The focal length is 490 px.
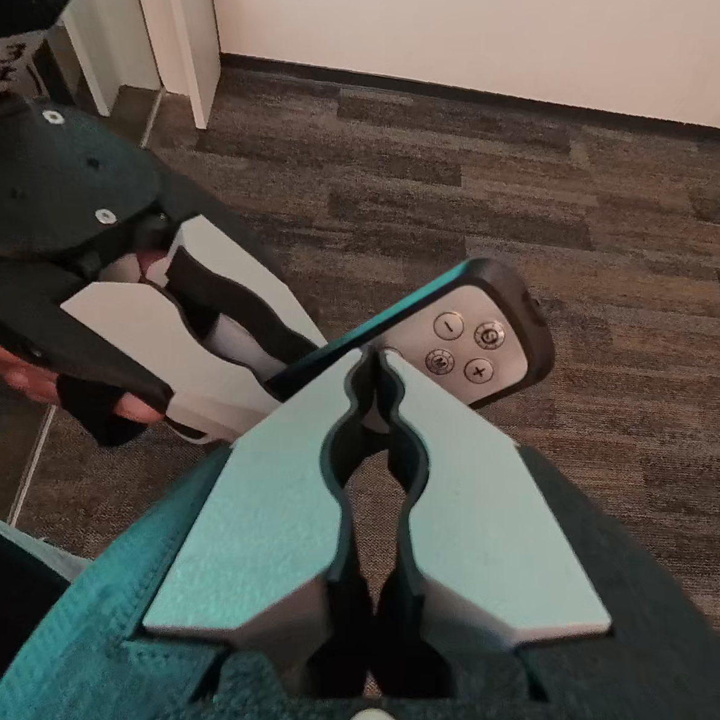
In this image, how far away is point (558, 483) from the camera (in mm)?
83

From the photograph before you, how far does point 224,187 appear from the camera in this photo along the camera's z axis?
5.956ft

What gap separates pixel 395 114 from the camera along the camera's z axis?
2138 millimetres

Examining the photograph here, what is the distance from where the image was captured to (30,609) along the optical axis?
0.26 m

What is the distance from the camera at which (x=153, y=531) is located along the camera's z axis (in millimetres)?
77

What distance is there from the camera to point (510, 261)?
1780 mm

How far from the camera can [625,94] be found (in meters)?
2.15

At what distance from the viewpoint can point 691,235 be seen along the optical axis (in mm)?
1954

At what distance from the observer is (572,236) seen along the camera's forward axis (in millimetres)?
1882
